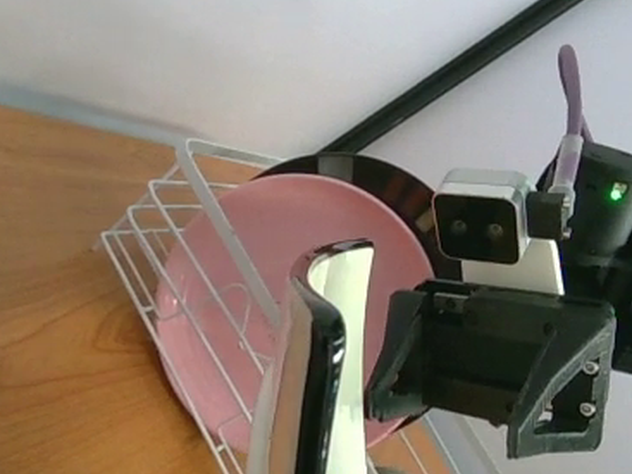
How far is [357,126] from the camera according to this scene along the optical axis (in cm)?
103.0

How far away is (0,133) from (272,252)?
0.215 m

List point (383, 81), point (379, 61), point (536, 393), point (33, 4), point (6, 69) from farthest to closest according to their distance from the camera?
point (383, 81), point (379, 61), point (6, 69), point (33, 4), point (536, 393)

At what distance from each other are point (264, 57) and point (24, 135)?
26.2cm

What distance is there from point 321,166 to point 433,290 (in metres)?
0.184

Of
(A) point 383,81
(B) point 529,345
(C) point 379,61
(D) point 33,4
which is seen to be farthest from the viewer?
(A) point 383,81

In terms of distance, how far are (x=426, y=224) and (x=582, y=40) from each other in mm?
605

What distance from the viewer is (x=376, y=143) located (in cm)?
105.3

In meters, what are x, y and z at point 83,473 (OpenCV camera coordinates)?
(-0.129, 0.131, 0.361)

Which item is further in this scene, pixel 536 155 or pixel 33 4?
pixel 536 155

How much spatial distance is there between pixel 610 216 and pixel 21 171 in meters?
0.386

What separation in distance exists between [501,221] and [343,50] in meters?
0.479

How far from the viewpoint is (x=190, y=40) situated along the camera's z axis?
0.579m

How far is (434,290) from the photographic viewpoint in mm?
374

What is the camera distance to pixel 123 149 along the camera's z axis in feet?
2.074

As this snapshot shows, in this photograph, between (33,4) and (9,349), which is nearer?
(9,349)

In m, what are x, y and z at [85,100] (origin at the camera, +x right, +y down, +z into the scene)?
(-0.199, -0.117, 0.578)

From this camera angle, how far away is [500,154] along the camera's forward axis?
39.36 inches

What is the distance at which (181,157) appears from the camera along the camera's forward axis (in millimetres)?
433

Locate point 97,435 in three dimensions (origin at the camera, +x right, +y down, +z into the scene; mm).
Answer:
(-130, 118, 387)

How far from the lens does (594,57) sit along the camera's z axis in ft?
3.161

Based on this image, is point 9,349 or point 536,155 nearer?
point 9,349

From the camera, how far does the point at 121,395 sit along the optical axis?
0.428m
